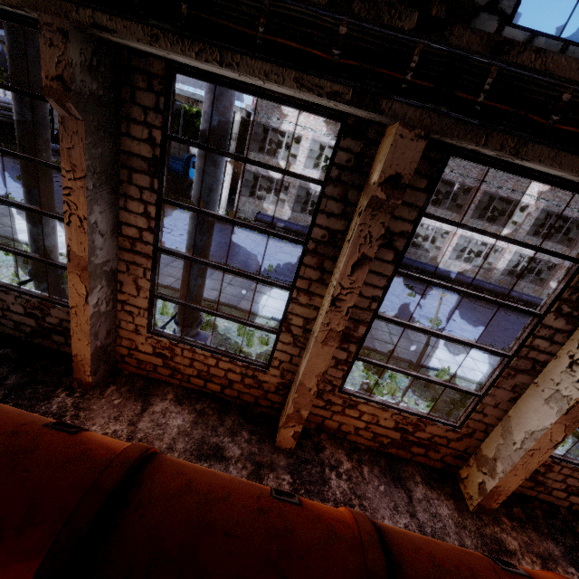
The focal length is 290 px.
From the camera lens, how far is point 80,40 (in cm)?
375

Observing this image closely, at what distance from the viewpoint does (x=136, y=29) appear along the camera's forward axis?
349 centimetres

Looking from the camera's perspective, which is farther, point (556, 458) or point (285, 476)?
point (556, 458)

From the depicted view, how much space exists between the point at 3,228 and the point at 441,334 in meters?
17.3

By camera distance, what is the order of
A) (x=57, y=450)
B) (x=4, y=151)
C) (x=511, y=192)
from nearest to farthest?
(x=57, y=450)
(x=4, y=151)
(x=511, y=192)

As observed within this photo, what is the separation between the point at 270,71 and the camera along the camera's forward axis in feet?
11.4

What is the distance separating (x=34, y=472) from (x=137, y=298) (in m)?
3.66

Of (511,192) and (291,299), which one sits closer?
(291,299)

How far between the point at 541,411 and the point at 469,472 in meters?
2.36

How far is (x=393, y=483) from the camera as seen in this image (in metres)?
6.42

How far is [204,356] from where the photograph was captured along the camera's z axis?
660cm

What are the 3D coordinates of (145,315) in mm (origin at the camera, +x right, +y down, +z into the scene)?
(-3168, 566, 6355)

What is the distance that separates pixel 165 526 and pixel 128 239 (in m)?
4.76

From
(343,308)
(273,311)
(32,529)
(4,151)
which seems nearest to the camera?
(32,529)

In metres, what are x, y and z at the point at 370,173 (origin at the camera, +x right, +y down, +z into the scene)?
(1.28, -1.84, 4.57)

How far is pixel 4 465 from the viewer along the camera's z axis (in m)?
3.02

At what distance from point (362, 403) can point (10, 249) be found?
27.4 feet

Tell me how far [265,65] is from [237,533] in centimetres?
526

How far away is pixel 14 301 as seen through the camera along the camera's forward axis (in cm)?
668

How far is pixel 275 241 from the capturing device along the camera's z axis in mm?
22078

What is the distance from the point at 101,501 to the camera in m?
2.94

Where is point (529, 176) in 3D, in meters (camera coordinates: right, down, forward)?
(3.68, -1.72, 4.43)

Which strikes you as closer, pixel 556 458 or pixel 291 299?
pixel 291 299
